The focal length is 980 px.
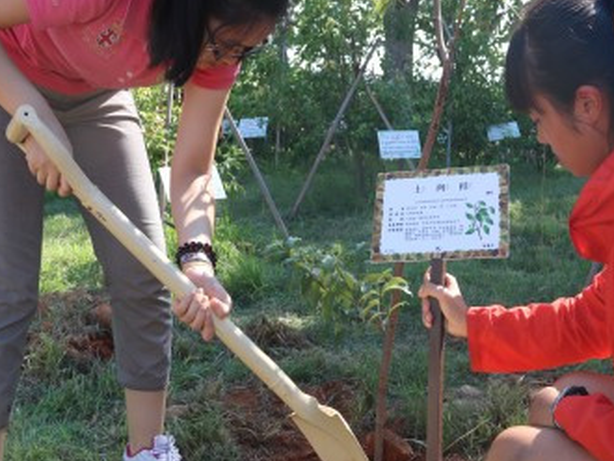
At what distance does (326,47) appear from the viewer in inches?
306

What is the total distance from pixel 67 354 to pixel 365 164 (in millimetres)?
6296

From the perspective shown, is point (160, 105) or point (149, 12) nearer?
point (149, 12)

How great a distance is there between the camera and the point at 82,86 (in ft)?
7.17

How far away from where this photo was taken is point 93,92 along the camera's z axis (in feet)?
7.30

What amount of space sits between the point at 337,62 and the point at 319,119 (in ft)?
1.60

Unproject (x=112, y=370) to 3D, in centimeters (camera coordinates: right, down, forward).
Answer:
(-66, 47, 334)

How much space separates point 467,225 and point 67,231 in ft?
15.3

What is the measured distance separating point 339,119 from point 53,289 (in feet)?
11.0

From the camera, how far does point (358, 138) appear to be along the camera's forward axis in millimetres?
7811

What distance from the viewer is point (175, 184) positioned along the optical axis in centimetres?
235

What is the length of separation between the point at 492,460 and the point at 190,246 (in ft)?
2.65

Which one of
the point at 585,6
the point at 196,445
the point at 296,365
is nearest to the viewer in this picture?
the point at 585,6

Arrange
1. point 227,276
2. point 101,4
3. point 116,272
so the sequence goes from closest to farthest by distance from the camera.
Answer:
point 101,4, point 116,272, point 227,276

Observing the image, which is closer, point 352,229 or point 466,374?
point 466,374

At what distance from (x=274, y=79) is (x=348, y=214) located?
1589 millimetres

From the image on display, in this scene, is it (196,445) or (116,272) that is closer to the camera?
(116,272)

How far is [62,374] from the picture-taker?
335cm

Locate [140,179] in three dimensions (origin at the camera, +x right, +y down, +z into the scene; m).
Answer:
(-0.39, -0.12, 2.33)

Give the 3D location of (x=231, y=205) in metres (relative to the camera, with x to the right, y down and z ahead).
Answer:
(-0.60, -0.20, 7.85)

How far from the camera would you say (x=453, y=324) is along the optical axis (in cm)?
201

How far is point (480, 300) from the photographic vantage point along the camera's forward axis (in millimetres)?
4422

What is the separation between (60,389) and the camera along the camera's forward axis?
127 inches
